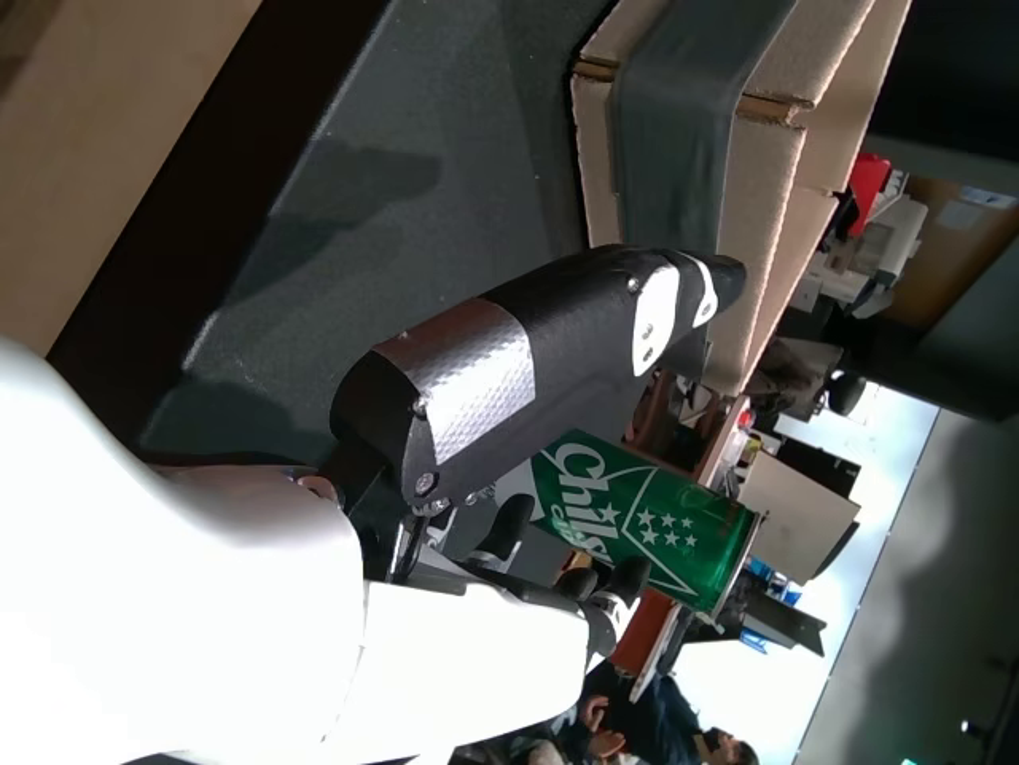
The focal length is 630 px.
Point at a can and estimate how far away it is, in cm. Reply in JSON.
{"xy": [637, 520], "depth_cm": 26.7}
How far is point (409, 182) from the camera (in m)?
0.19
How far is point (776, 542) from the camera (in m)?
2.04
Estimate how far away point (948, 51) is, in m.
2.43
